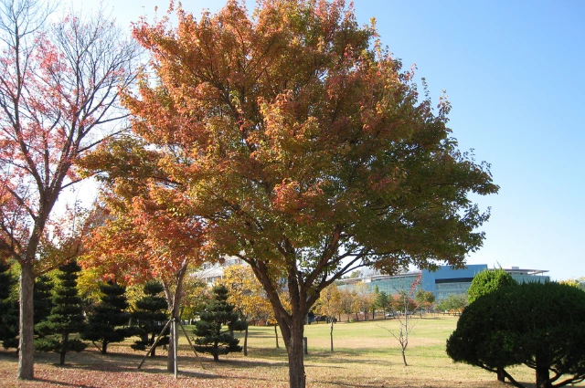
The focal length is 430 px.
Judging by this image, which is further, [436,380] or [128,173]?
[436,380]

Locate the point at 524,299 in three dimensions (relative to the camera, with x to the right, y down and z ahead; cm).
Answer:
(495, 226, 911)

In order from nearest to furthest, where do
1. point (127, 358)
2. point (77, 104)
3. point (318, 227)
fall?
1. point (318, 227)
2. point (77, 104)
3. point (127, 358)

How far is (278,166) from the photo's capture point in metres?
7.21

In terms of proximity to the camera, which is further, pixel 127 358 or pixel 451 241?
pixel 127 358

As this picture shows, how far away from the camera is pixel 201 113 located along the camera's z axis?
28.5 ft

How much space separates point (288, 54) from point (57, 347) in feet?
47.7

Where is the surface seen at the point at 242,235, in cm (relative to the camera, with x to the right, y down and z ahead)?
(-90, 75, 773)

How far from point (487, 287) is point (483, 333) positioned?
180 inches

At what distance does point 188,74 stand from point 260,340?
107 feet

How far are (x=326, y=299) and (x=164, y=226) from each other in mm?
35601

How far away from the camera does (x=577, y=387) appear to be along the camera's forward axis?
37.5 feet

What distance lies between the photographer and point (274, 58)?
841cm

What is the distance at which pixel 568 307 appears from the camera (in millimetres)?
8711

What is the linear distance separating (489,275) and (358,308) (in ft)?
222

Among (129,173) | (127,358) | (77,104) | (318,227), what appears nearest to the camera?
(318,227)

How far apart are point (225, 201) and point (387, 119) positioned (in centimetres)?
309

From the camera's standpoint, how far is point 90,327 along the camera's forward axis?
1966 cm

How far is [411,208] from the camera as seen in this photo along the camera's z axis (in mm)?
8477

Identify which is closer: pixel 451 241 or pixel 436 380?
pixel 451 241

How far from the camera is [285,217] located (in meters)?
7.38

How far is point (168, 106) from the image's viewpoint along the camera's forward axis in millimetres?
8961

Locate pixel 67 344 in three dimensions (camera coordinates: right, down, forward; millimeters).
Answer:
(-8608, 5762, 16297)
